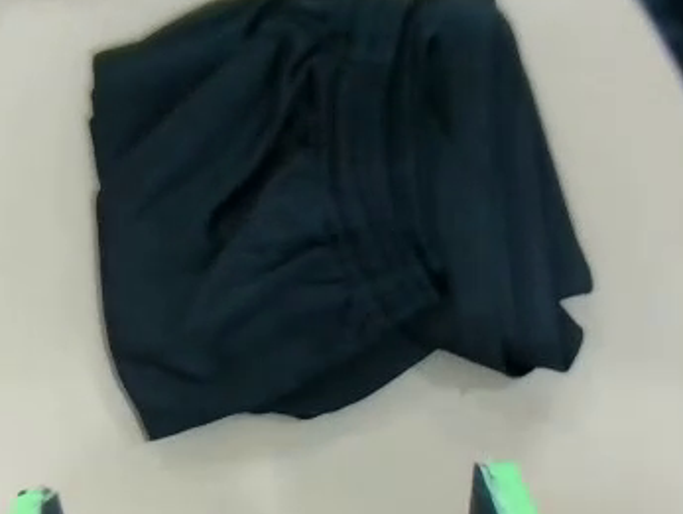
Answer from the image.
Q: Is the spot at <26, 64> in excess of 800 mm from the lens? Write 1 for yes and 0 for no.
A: 0
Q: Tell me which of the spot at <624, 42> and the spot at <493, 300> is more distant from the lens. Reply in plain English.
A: The more distant is the spot at <624, 42>.
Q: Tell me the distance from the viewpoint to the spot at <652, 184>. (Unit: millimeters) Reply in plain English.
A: The spot at <652, 184> sits about 391 mm away.
